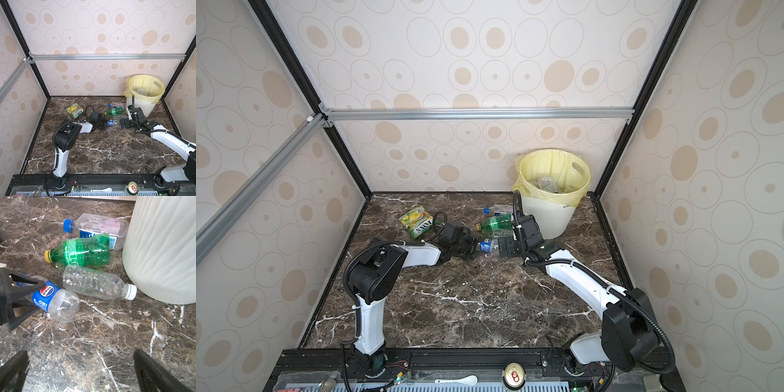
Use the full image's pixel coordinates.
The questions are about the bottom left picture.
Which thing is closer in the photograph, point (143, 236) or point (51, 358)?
point (143, 236)

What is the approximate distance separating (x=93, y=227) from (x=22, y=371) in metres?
0.280

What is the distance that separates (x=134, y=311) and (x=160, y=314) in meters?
0.053

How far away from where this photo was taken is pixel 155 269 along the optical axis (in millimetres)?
193

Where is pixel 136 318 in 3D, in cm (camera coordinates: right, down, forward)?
(8.2, 5.1, 25.8)

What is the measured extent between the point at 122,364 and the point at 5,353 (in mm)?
255

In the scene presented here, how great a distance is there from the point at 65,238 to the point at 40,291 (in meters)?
0.185

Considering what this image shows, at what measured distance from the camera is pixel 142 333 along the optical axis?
250 millimetres

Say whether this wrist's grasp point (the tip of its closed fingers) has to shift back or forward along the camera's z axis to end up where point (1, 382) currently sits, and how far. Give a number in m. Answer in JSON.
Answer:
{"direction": "back", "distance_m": 0.035}

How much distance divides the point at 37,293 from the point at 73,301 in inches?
2.76

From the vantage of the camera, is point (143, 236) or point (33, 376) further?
point (33, 376)

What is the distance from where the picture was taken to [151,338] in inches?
9.78

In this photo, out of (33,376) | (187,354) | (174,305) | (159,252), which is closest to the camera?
(159,252)

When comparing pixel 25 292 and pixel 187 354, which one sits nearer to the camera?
pixel 25 292

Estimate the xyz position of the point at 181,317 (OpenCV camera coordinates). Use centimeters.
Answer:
(17.4, 4.7, 26.4)

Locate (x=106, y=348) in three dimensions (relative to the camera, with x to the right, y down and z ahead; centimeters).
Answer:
(1.6, 10.7, 23.6)

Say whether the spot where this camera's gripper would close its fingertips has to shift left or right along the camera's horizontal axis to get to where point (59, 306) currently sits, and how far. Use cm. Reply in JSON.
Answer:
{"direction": "left", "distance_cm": 5.5}

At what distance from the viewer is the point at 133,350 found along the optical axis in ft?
0.785

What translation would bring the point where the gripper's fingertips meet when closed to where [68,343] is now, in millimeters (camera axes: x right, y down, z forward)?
(-50, 52, 139)

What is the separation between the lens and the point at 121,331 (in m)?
0.248

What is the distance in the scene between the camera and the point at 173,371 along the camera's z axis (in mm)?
234

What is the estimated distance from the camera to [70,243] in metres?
0.234

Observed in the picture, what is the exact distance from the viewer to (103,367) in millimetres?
226

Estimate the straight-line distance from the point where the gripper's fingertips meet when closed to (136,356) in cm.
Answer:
4.7

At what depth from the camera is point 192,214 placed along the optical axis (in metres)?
0.113

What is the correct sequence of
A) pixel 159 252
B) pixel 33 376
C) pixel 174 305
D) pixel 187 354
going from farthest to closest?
pixel 174 305
pixel 187 354
pixel 33 376
pixel 159 252

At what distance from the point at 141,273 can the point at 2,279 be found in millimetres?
247
